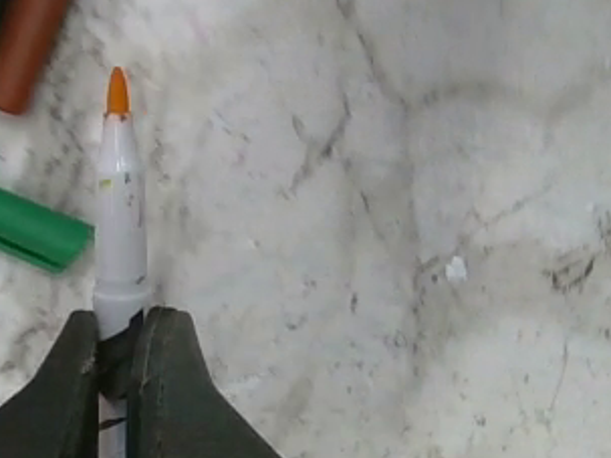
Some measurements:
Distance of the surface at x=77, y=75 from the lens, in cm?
Approximately 21.9 cm.

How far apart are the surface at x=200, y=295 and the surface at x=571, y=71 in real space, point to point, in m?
It comes to 0.111 m.

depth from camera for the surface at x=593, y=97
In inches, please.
9.3 in from the camera.

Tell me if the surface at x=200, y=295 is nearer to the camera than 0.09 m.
No.

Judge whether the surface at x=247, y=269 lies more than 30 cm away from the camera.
No.

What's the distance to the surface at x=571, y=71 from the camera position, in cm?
Looks like 23.6 cm.

